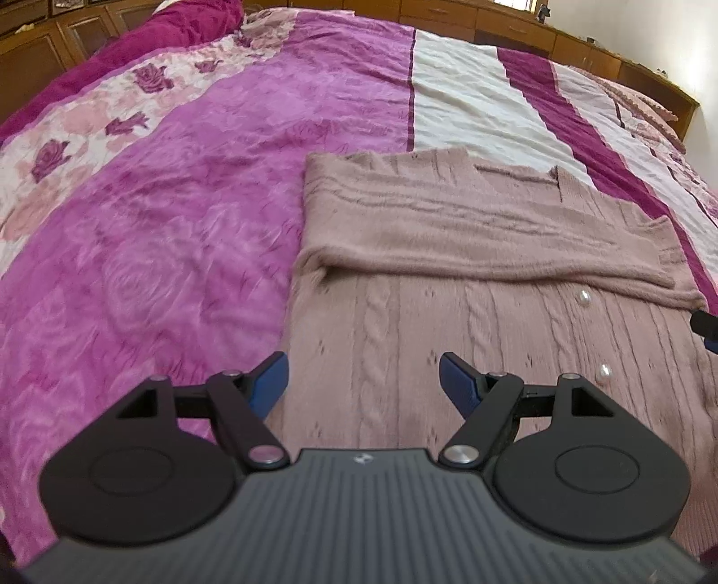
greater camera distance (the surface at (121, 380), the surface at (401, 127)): surface at (401, 127)
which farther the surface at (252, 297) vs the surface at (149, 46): surface at (149, 46)
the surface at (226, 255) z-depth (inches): 9.4
